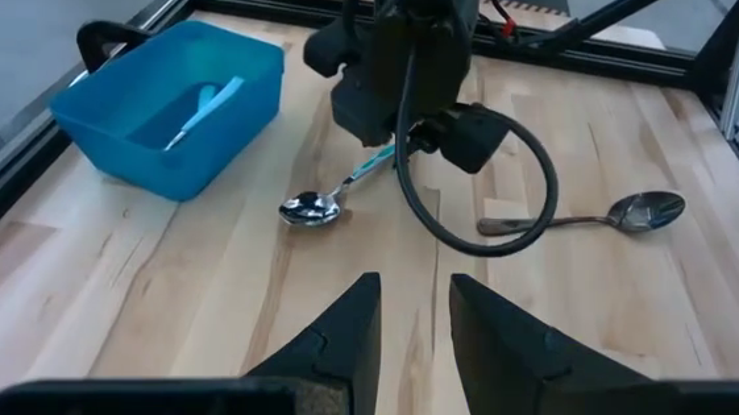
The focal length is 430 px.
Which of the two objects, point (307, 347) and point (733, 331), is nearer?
point (307, 347)

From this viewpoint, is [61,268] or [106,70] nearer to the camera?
[61,268]

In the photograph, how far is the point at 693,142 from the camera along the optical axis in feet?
1.690

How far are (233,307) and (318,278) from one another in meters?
0.067

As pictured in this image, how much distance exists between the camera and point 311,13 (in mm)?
601

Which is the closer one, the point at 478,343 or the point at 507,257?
the point at 478,343

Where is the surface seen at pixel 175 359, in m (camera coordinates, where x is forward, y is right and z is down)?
(0.289, -0.131, 0.103)

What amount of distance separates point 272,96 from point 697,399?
449 millimetres

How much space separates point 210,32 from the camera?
45.7 cm

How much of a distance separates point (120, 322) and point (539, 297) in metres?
0.320

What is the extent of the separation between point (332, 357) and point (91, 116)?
415 mm

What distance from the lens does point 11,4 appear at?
217.7 cm

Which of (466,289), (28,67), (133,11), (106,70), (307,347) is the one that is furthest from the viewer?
(133,11)

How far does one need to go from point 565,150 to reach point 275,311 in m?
0.362

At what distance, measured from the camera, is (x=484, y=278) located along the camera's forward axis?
0.355 m

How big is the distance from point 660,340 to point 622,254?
3.29 inches

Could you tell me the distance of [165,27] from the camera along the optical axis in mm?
552

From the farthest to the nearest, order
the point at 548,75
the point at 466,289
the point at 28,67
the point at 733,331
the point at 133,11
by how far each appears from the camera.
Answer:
the point at 133,11 → the point at 28,67 → the point at 548,75 → the point at 733,331 → the point at 466,289

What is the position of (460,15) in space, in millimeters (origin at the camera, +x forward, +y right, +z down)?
(227, 48, -102)

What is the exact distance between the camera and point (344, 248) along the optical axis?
1.190 ft

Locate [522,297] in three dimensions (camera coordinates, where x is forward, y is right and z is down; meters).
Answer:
(0.346, 0.126, 0.074)

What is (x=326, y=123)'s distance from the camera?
1.542 ft

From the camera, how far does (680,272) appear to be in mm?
378
